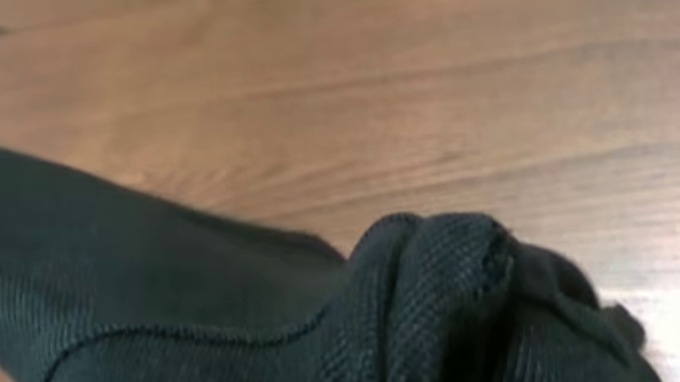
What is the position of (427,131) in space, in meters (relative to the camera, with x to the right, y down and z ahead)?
(0.083, -0.056, 0.613)

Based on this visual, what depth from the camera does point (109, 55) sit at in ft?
2.874

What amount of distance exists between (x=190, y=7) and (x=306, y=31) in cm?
20.0

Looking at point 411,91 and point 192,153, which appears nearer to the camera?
point 411,91

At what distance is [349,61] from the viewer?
0.686 metres

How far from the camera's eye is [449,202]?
1.887ft

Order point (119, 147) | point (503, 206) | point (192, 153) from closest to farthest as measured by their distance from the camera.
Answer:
point (503, 206)
point (192, 153)
point (119, 147)

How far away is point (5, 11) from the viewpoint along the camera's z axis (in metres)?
0.939

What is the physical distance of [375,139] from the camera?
63.6 cm

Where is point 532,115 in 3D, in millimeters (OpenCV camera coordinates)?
(170, -67, 571)

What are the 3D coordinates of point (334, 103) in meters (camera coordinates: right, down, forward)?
(-0.005, -0.091, 0.673)

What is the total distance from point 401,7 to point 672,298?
0.388 metres

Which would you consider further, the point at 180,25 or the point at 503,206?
the point at 180,25

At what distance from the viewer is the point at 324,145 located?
25.99 inches

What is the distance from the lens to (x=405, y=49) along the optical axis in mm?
659

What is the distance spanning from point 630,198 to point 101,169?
59.3 cm

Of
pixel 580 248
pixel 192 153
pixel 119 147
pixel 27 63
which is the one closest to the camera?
pixel 580 248

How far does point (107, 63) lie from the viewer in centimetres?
87.0

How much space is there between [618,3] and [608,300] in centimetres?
26.9

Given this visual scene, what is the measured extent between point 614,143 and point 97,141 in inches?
23.76

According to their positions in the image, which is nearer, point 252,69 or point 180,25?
point 252,69

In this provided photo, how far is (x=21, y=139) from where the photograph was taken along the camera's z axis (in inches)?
35.14

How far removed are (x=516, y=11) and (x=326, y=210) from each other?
0.264 m
